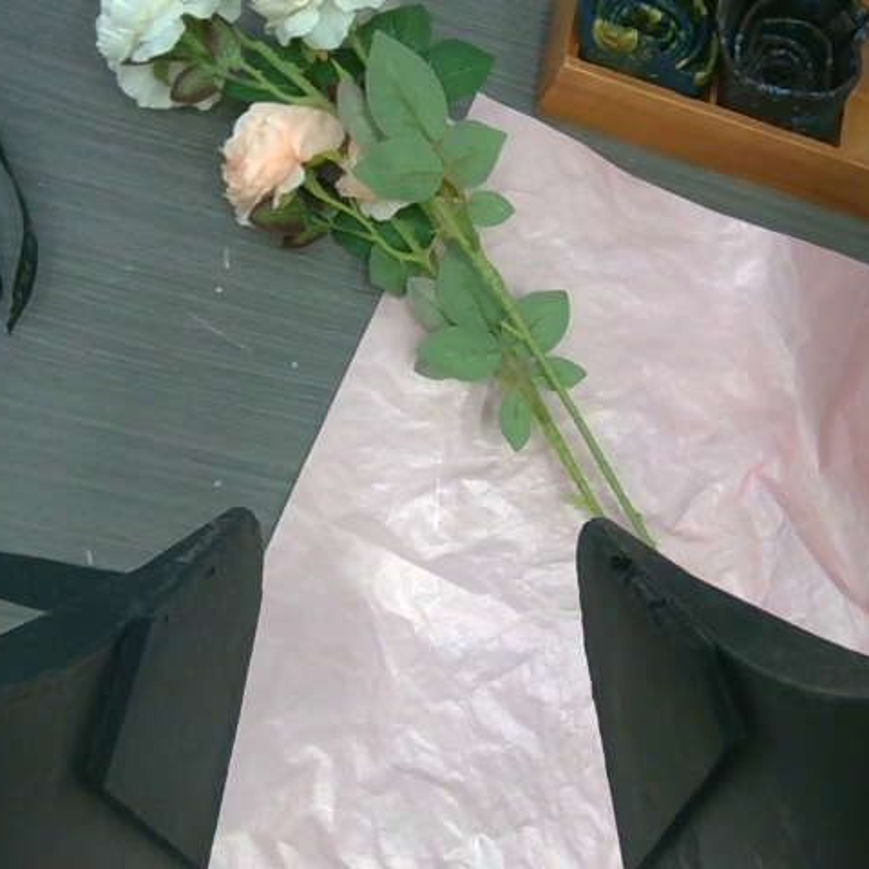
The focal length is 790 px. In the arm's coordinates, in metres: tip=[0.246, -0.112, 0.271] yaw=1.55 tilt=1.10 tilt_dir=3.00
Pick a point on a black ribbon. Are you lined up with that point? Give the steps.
Black ribbon: at (31, 583)
Going straight down, the gripper lands at: (305, 580)
Error right in the picture ~ -0.127 m
Error up in the picture ~ -0.003 m
Picture right, in the arm's axes = (cos(yaw), sin(yaw)) = (cos(1.55), sin(1.55)) = (0.021, 1.000)
Picture up, in the arm's axes = (-sin(yaw), cos(yaw)) = (-1.000, 0.021)
Move = error right * picture right + error up * picture up = -0.127 * (0.021, 1.000) + (-0.003) * (-1.000, 0.021) = (0.000, -0.127) m
Goal = tip + move = (0.246, -0.112) + (0.000, -0.127) = (0.246, -0.239) m
Distance to move = sqrt(0.000**2 + (-0.127)**2) = 0.127 m
Lined up (within 0.02 m)? 0.127 >= 0.02, so no
